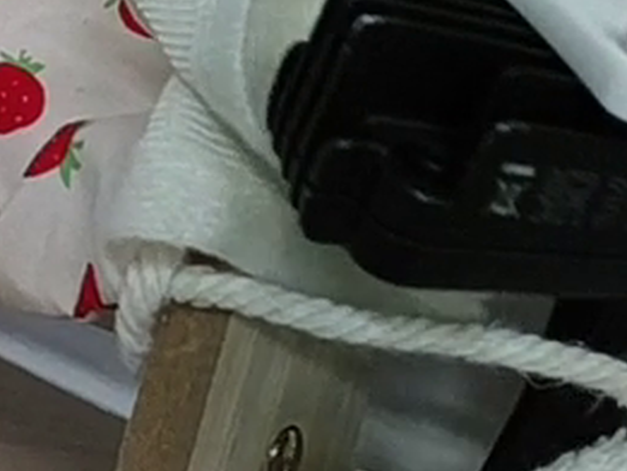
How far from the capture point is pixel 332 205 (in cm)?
7.7

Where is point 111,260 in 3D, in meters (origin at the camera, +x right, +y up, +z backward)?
(-0.029, -0.004, -0.116)

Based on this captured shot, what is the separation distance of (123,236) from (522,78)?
57mm

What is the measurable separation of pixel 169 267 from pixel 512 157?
0.052m

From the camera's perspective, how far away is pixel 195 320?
0.370 feet

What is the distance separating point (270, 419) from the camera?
0.123 metres

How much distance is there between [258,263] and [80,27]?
82 millimetres

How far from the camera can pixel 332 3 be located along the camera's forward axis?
77 millimetres

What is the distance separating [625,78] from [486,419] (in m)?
0.140

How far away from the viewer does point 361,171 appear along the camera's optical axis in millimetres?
75

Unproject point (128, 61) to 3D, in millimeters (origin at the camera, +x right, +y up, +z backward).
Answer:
(-38, 34, -160)

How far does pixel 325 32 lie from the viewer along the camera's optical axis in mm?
77

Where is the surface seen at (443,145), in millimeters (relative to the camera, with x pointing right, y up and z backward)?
(12, 9, -78)

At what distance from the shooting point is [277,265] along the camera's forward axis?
0.107m

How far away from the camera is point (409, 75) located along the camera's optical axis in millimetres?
76

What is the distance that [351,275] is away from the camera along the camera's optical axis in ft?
0.358
